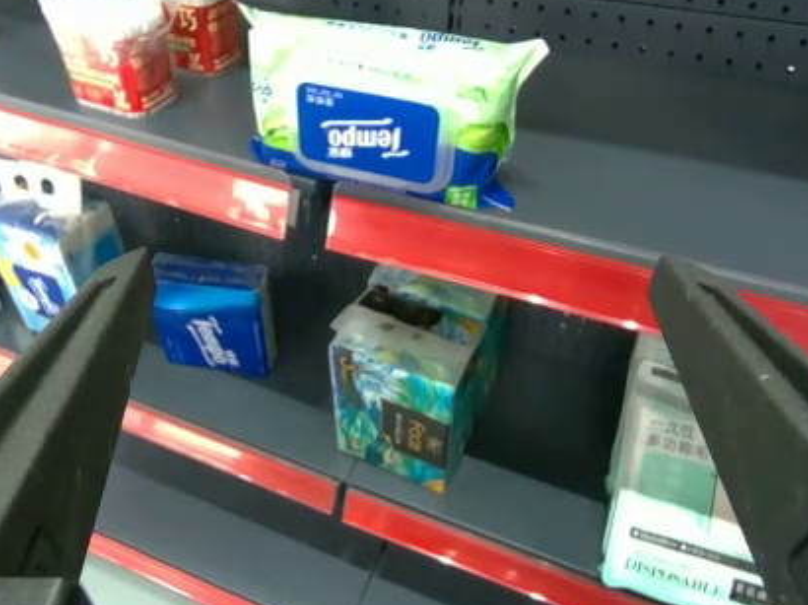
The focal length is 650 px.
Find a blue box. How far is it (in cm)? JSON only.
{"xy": [211, 304], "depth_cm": 72.1}
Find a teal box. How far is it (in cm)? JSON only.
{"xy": [50, 245], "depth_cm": 70.1}
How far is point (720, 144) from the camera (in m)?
0.491
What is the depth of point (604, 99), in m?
0.542
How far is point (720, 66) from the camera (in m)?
0.560
